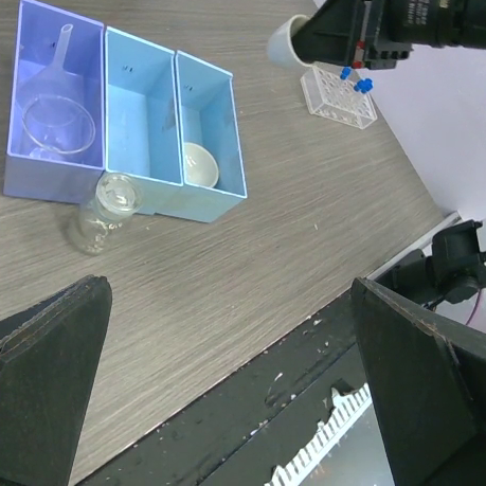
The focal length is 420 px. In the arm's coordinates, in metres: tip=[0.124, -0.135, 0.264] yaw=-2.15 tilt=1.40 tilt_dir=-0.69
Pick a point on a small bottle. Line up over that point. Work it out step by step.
Small bottle: at (101, 220)
Going straight down, the gripper lands at: (68, 379)
Gap right in the picture ≈ -0.008 m (measured in the arm's xy plane; from this camera angle, the point appears right of the landing spot)
Gap up in the picture ≈ 0.117 m
Picture right, in the arm's axes = (cos(yaw), sin(yaw)) = (cos(-2.15), sin(-2.15)) = (-0.547, -0.837)
Picture up, in the arm's axes = (-sin(yaw), cos(yaw)) = (0.837, -0.547)
Move = gap right × picture right + gap up × picture up = -0.008 × (-0.547, -0.837) + 0.117 × (0.837, -0.547) = (0.102, -0.057) m
Target = tip + move = (0.124, -0.135) + (0.102, -0.057) = (0.226, -0.192) m
Distance to move = √(0.102² + (-0.057)²) = 0.117 m
Lined up before moving (within 0.02 m)? 0.117 ≥ 0.02, so no
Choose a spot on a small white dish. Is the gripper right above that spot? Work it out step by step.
Small white dish: at (201, 167)
Going straight down, the gripper lands at: (68, 379)
Gap right in the picture ≈ 0.099 m
Gap up in the picture ≈ 0.233 m
Picture right, in the arm's axes = (cos(yaw), sin(yaw)) = (cos(-2.15), sin(-2.15)) = (-0.547, -0.837)
Picture up, in the arm's axes = (-sin(yaw), cos(yaw)) = (0.837, -0.547)
Move = gap right × picture right + gap up × picture up = 0.099 × (-0.547, -0.837) + 0.233 × (0.837, -0.547) = (0.141, -0.210) m
Target = tip + move = (0.124, -0.135) + (0.141, -0.210) = (0.265, -0.345) m
Distance to move = √(0.141² + (-0.210)²) = 0.253 m
Lined up (within 0.02 m)? 0.253 ≥ 0.02, so no
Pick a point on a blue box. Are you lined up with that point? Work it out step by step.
Blue box: at (32, 178)
Going straight down, the gripper lands at: (68, 379)
Gap right in the picture ≈ -0.065 m
Gap up in the picture ≈ 0.151 m
Picture right, in the arm's axes = (cos(yaw), sin(yaw)) = (cos(-2.15), sin(-2.15)) = (-0.547, -0.837)
Picture up, in the arm's axes = (-sin(yaw), cos(yaw)) = (0.837, -0.547)
Move = gap right × picture right + gap up × picture up = -0.065 × (-0.547, -0.837) + 0.151 × (0.837, -0.547) = (0.162, -0.028) m
Target = tip + move = (0.124, -0.135) + (0.162, -0.028) = (0.286, -0.163) m
Distance to move = √(0.162² + (-0.028)²) = 0.164 m
Lined up (within 0.02 m)? 0.164 ≥ 0.02, so no
